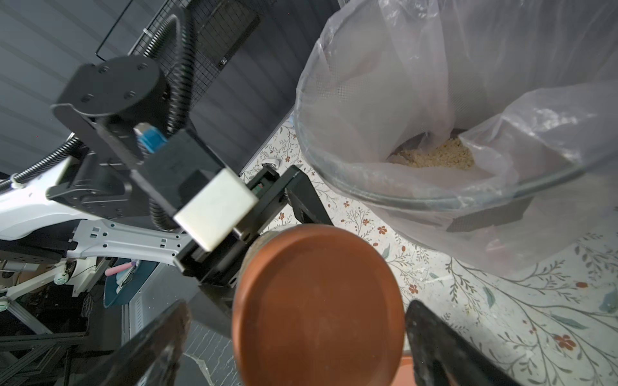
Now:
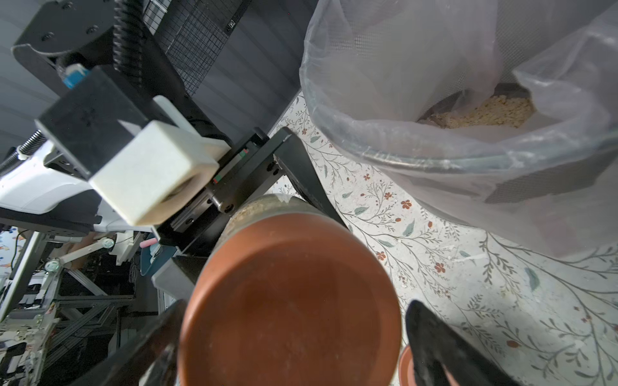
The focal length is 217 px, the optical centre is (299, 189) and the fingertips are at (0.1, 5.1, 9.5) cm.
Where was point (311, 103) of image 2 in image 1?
[304, 143]
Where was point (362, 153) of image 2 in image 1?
[349, 191]
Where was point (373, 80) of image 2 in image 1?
[353, 124]
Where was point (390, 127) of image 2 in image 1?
[371, 171]
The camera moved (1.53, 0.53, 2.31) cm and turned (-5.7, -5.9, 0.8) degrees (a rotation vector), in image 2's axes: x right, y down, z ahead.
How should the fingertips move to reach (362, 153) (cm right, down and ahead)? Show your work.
In image 1: (349, 191)
Lens distortion: small, but non-square pixels can throw off triangulation
Depth: about 14.1 cm
Right of the camera = (x - centre x) * depth / focal length = (362 - 299) * 14.1 / 217 = 4.1 cm
Down from the camera = (y - centre y) * depth / focal length = (153 - 189) * 14.1 / 217 = -2.3 cm
Offset = (right, down, depth) - fingertips = (4.1, -2.3, 14.1) - (0.1, 5.1, 9.5) = (4.0, -7.4, 4.6) cm
If I closed now, would that point be between the fingertips? no
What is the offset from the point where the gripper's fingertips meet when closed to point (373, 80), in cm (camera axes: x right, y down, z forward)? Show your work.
In image 1: (353, 124)
Lens distortion: small, but non-square pixels can throw off triangulation
Depth: about 26.9 cm
Right of the camera: about 9.2 cm
Down from the camera: about -12.6 cm
Offset = (right, down, depth) - fingertips = (9.2, -12.6, 26.9) - (0.1, 5.1, 9.5) = (9.1, -17.7, 17.4) cm
If I closed now, would that point be between the fingertips? no
